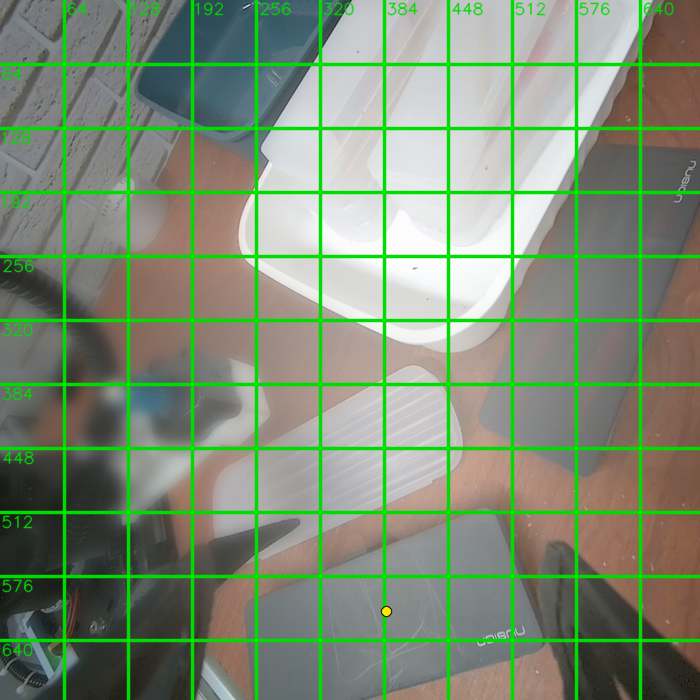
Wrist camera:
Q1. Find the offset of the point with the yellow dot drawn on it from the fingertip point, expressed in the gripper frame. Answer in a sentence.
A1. The arm brings its fingertips to the point with the yellow dot drawn on it by translating the gripper 3 mm to the right, 149 mm down and 80 mm forward.

